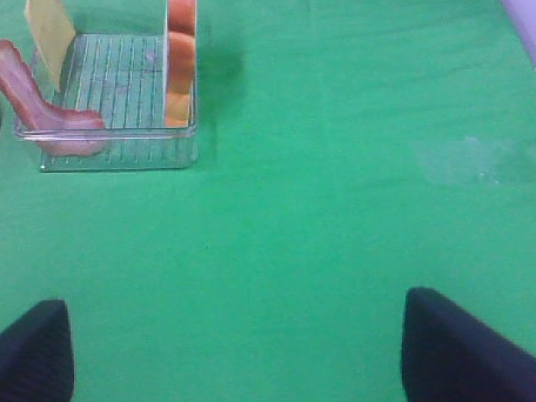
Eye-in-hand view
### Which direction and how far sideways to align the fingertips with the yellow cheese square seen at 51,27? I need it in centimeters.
left 14.5 centimeters

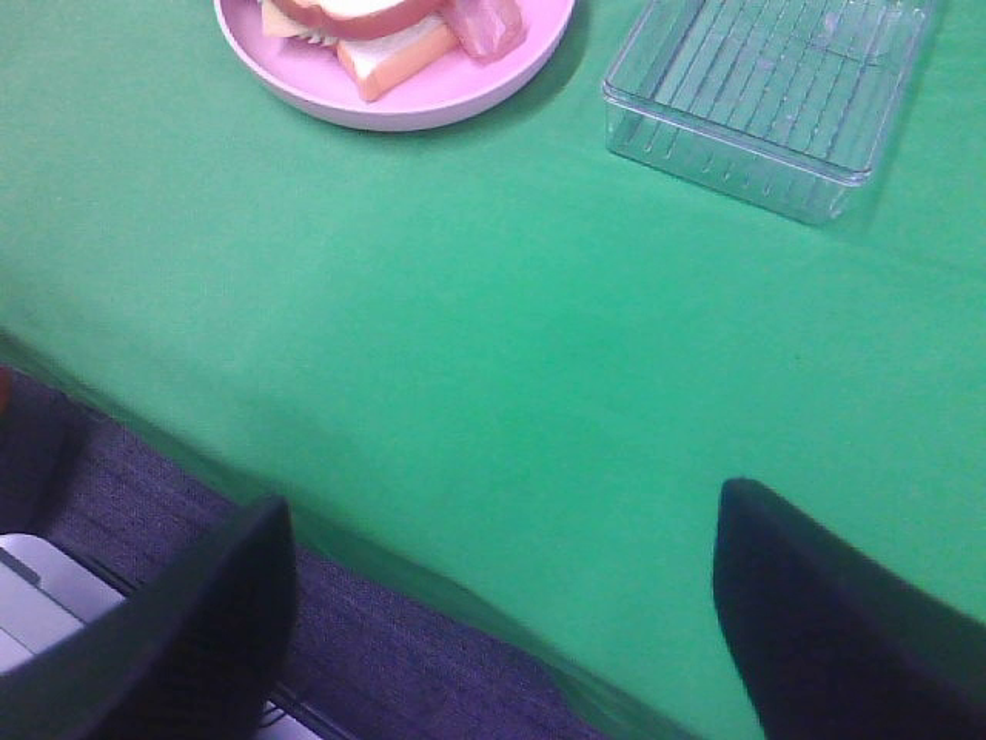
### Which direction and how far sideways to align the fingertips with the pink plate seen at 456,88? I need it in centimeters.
left 1.3 centimeters

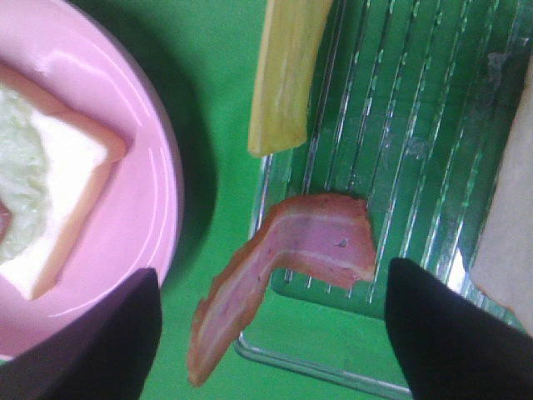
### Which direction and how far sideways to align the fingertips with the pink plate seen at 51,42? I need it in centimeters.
left 11.3 centimeters

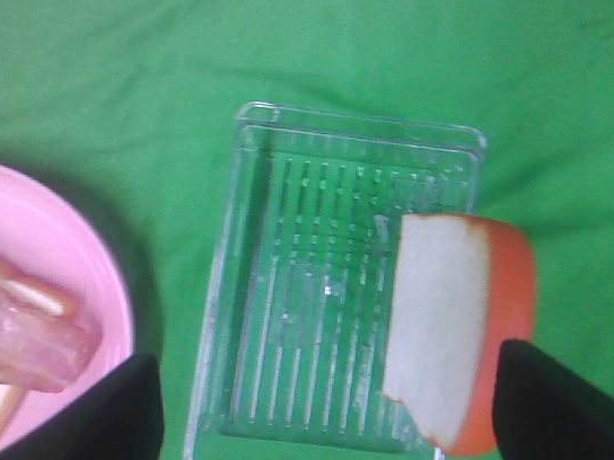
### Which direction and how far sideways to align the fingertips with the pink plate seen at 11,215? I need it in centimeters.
left 17.6 centimeters

